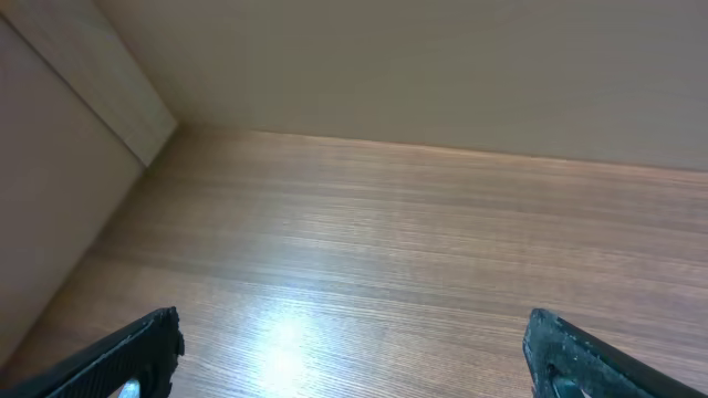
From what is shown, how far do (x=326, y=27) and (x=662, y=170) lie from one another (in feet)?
1.562

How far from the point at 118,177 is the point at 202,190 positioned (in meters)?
0.139

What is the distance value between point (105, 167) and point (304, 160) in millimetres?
309

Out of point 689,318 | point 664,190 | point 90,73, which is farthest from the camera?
point 90,73

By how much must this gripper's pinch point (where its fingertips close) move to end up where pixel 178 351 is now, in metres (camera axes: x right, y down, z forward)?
(-0.046, 0.007, 0.000)

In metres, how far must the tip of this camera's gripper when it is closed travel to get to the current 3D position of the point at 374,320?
0.344

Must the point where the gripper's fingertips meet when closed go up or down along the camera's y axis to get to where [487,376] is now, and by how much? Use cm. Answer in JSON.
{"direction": "down", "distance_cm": 14.9}

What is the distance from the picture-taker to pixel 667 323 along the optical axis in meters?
0.369

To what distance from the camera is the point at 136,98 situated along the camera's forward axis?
0.589 meters

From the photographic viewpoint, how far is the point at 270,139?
0.630 m

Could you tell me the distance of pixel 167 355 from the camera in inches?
3.51

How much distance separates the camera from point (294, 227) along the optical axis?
1.691 ft

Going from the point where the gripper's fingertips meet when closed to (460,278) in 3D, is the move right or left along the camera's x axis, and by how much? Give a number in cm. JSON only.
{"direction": "right", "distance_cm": 12.9}

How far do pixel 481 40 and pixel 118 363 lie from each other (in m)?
0.433

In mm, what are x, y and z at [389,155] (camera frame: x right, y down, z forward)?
(55, -70, 565)

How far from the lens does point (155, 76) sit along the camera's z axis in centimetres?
60.4

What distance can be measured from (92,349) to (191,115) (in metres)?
0.673

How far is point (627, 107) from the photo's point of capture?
1.365 ft

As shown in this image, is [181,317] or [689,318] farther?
[181,317]

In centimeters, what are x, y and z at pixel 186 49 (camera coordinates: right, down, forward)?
(-25.1, -22.5, 53.2)

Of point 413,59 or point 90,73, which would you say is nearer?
point 413,59

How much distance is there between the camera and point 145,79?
0.599 metres

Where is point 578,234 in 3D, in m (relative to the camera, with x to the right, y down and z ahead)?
(0.276, 0.043, 0.440)

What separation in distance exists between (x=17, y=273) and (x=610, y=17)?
74.6cm

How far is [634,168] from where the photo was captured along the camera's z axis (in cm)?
47.9

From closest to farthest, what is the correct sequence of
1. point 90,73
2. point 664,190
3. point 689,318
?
point 689,318, point 664,190, point 90,73

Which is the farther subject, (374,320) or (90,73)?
(90,73)
